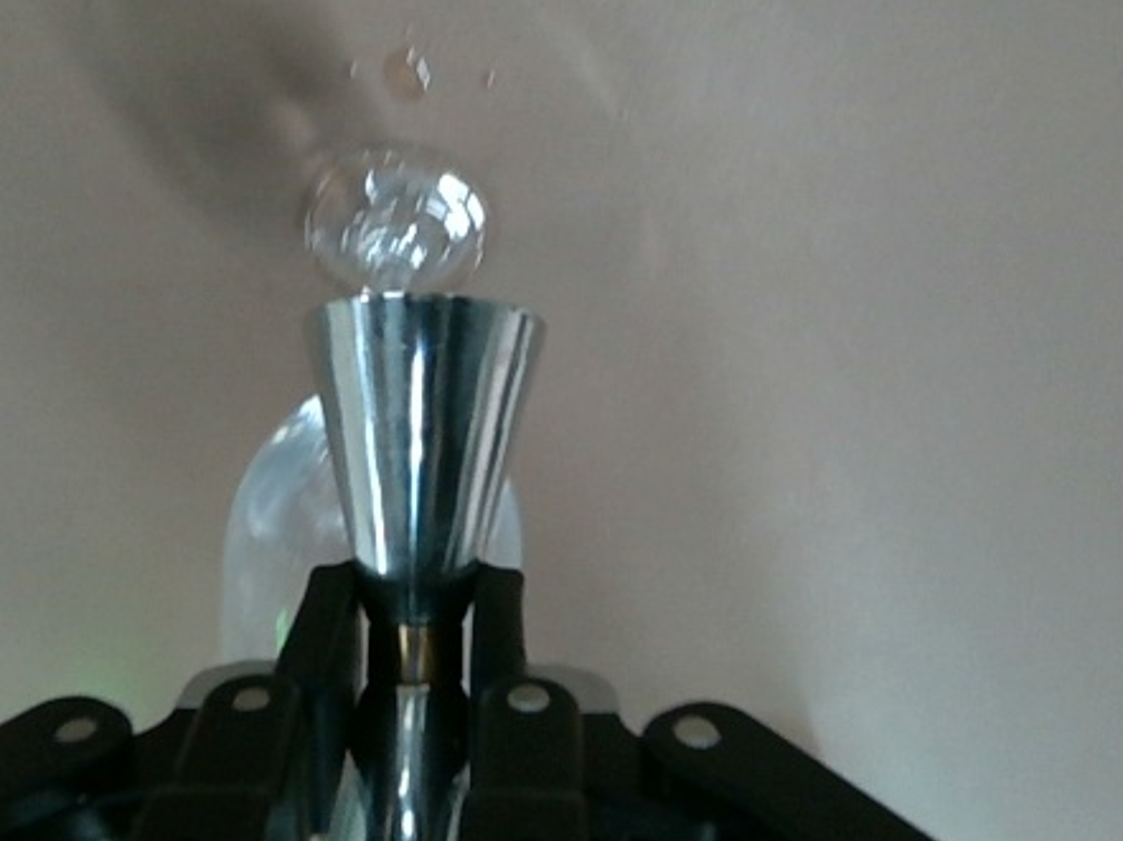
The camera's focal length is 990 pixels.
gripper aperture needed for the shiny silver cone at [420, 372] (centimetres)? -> Roughly 2.7 cm.
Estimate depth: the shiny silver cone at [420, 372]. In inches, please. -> 5.6 in from the camera.
